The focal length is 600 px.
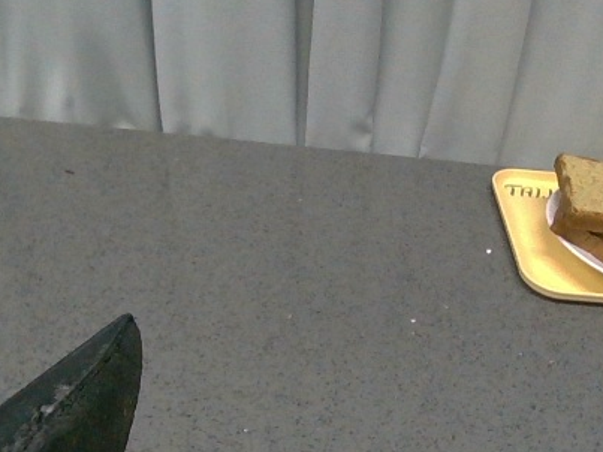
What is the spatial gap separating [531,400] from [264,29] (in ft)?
1.581

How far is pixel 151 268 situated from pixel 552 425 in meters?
0.349

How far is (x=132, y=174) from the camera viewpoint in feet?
2.265

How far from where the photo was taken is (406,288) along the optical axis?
524 mm

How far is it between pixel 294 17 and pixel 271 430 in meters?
0.463

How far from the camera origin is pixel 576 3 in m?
0.607

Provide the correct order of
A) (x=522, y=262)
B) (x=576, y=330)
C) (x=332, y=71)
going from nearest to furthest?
1. (x=576, y=330)
2. (x=522, y=262)
3. (x=332, y=71)

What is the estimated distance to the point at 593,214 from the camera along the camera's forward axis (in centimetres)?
50.6

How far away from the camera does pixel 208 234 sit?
1.928 ft

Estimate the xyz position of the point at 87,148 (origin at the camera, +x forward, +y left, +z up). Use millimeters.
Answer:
(747, 262, 95)

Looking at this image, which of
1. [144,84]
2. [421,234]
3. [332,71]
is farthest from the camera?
[144,84]

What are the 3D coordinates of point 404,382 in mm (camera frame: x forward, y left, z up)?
(429, -75, -113)

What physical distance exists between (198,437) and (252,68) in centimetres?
45.5

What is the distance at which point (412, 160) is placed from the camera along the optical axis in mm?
751

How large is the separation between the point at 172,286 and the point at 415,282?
213mm

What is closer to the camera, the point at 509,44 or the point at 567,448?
the point at 567,448

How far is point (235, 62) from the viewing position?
708 mm

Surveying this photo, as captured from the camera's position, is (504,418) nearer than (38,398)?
No

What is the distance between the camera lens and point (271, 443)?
0.384m

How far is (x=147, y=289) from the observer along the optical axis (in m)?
0.514

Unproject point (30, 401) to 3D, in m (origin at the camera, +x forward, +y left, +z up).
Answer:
(0.077, 0.034, -0.022)

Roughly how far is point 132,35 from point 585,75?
526mm

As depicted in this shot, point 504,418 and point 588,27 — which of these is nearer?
point 504,418
